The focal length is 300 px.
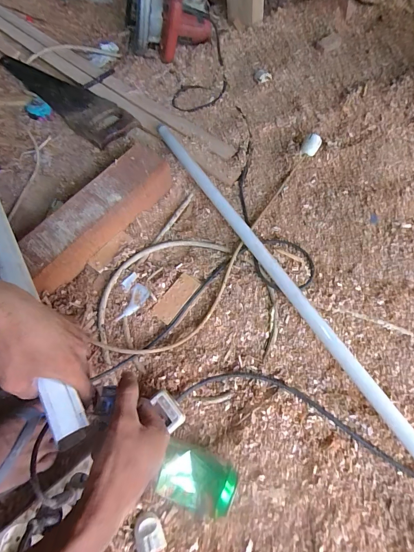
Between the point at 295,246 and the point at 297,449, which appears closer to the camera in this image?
the point at 297,449

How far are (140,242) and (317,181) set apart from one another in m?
0.386

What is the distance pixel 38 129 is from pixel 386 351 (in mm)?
970

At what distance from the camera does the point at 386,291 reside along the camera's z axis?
526mm

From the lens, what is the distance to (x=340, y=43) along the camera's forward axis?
2.521ft

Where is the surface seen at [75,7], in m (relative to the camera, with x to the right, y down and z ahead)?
(-0.523, -1.070, 1.130)

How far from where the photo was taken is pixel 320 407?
1.555 feet

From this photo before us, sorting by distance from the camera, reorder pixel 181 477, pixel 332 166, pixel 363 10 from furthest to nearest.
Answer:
pixel 363 10, pixel 332 166, pixel 181 477

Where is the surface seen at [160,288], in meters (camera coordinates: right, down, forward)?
(-0.087, 0.021, 0.553)

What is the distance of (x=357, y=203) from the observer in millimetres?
580

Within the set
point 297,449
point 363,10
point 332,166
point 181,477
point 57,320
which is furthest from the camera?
point 363,10

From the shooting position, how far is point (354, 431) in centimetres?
46.5

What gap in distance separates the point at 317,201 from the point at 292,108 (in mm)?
273

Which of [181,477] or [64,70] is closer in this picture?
[181,477]

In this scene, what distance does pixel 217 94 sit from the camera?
30.53 inches

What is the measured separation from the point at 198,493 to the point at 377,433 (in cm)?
27.7

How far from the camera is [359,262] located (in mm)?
550

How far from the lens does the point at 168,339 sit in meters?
0.531

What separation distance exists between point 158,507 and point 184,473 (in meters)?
0.066

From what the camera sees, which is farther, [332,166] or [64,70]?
[64,70]

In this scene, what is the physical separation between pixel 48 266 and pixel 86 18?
1.151 metres

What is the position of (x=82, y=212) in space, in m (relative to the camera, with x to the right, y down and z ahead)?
(-0.236, -0.122, 0.555)

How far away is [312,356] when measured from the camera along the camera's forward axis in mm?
509
